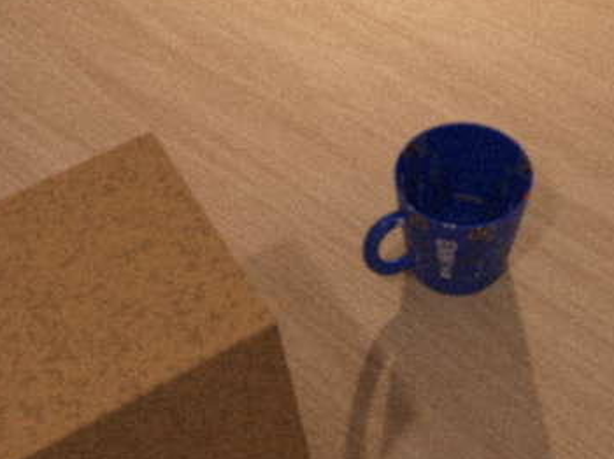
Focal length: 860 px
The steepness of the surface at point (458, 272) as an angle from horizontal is 84°.
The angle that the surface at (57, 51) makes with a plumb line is 90°.
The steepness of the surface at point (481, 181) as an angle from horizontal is 84°.
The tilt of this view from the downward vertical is 37°.
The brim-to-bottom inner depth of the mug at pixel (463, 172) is 8 centimeters.
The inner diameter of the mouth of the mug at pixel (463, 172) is 8 centimeters.
